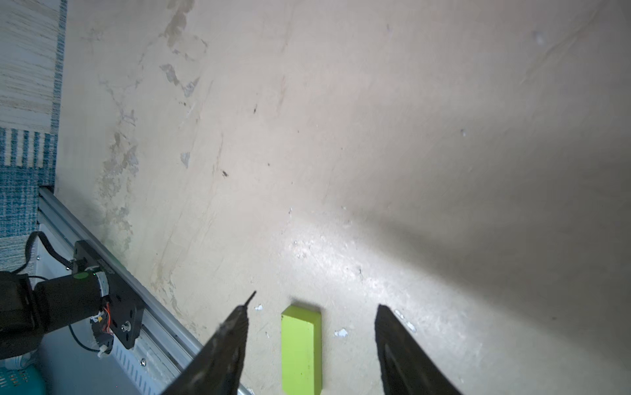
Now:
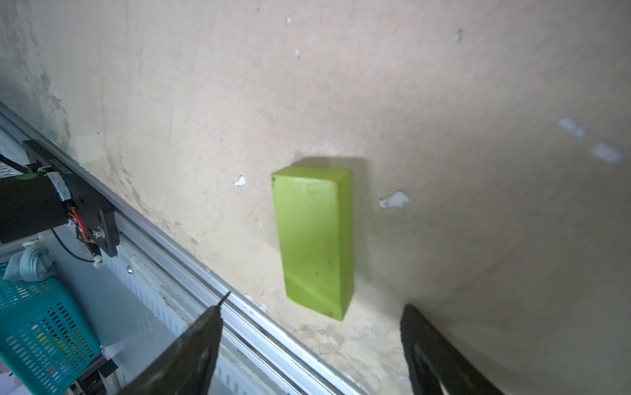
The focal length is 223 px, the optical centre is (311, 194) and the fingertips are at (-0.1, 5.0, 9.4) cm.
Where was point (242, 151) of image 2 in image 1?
[263, 291]
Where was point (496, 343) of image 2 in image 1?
out of view
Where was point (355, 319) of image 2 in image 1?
out of view
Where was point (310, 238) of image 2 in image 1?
[299, 351]
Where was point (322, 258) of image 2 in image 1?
[304, 364]
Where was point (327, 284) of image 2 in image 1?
[306, 380]
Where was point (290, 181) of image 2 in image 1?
[291, 319]
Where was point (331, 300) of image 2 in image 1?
[308, 390]
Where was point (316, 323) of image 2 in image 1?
out of view
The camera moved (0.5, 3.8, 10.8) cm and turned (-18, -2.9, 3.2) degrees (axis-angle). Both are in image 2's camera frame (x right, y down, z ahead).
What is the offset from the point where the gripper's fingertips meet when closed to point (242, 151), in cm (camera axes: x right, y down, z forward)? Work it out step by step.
Same point in image 1: (263, 291)
Lens distortion: small, but non-square pixels can throw off triangulation
Depth ≈ 11.4 cm
Right of the camera = (x − centre x) × depth ÷ focal length = (242 − 311) × 11.4 ÷ 223 = -3.5 cm
Down from the camera = (y − centre y) × depth ÷ focal length = (151 − 194) × 11.4 ÷ 223 = -2.2 cm
From the fingertips = (right, down, depth) − fingertips = (-3.5, -2.2, 11.4) − (-0.1, 5.0, 9.4) = (-3.4, -7.2, 2.0) cm
Would closing now pinch that exact spot? no
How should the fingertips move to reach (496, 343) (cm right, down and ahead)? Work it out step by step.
Same point in image 1: out of view, so can't triangulate
Depth ≈ 8.1 cm
Right of the camera ≈ 6.8 cm
Down from the camera ≈ 5.1 cm
From the fingertips = (right, down, depth) − fingertips = (6.8, 5.1, 8.1) − (-0.1, 5.0, 9.4) = (6.9, 0.1, -1.3) cm
Would closing now pinch that exact spot? no
